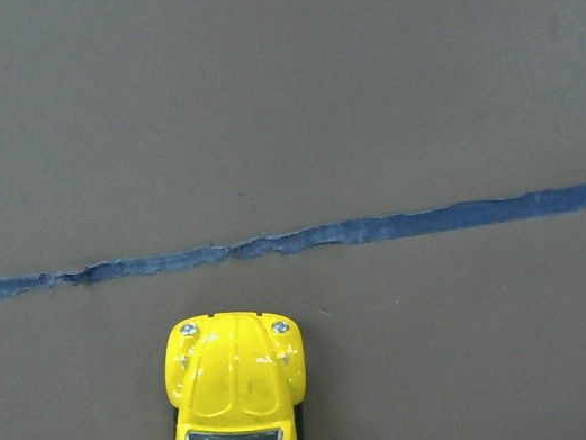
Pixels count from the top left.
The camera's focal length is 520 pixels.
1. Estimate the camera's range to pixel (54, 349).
0.193 m
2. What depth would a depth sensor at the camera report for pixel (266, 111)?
0.206 m
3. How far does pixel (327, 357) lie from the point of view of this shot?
0.198 m
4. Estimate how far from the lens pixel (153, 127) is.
0.203 m
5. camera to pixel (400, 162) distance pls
0.207 m
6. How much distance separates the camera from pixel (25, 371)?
0.192 m
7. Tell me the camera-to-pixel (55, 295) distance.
0.195 m
